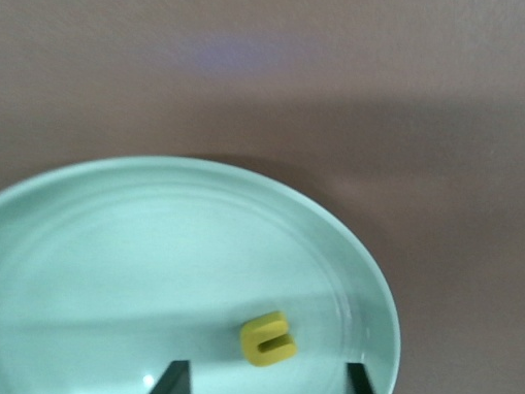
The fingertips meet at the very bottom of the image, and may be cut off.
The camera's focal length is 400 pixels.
[INFO] the glossy green plate at [88, 256] distance from viewpoint: 16 centimetres
[INFO] horizontal and vertical gripper correction for the glossy green plate at [88, 256]: 7 centimetres left / 5 centimetres up
